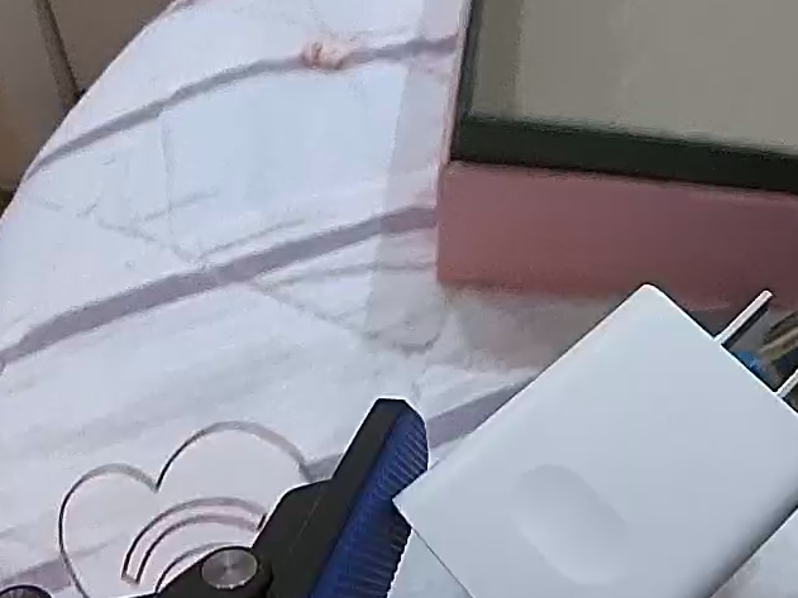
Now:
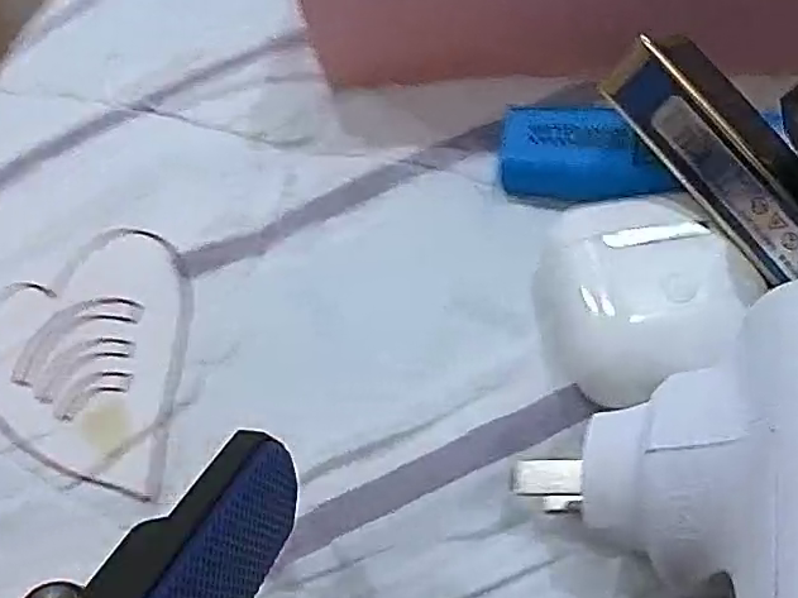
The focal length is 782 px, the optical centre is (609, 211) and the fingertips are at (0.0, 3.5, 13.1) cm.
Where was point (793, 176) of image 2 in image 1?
out of view
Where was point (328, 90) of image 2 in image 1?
[439, 285]
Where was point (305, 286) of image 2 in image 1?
[445, 513]
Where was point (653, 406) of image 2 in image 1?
out of view
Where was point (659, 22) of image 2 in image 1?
[761, 270]
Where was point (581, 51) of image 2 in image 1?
[689, 287]
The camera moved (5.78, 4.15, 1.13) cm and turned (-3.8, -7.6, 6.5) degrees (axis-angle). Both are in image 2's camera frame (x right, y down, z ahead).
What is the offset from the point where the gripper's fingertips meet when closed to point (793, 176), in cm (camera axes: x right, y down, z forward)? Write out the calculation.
Same point in image 1: out of view, so can't triangulate
Depth by eye ≈ 14.2 cm
Right of the camera = (x − centre x) × depth / focal length = (793 − 609) × 14.2 / 782 = 3.3 cm
Down from the camera = (y − centre y) × depth / focal length = (176 − 211) × 14.2 / 782 = -0.6 cm
From the fingertips = (right, down, depth) − fingertips = (3.3, -0.6, 14.2) − (0.0, 3.5, 13.1) = (3.3, -4.1, 1.1) cm
Would closing now pinch that exact spot? no
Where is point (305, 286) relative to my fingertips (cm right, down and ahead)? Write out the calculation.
Same point in image 1: (445, 513)
Lens distortion: large, but it mostly cancels out here
With the camera's turn undone = (445, 513) rotated by (3.8, 7.6, -6.5) degrees = (584, 461)
Parallax in x = 584 − 305 = 279 px
Pixels from centre = 584 − 609 = -25 px
Depth = (focal length × move right − pixels from centre × move ahead) / parallax = (782 × 5.78 − (-25) × 1.13) / 279 = (4519.96 − (-28.25)) / 279 = 4548.21 / 279 = 16.3 cm
Right of the camera ≈ -6.7 cm
Down from the camera ≈ 1.7 cm
From the fingertips = (right, down, depth) − fingertips = (-6.7, 1.7, 16.3) − (0.0, 3.5, 13.1) = (-6.7, -1.8, 3.2) cm
Would closing now pinch that exact spot? no
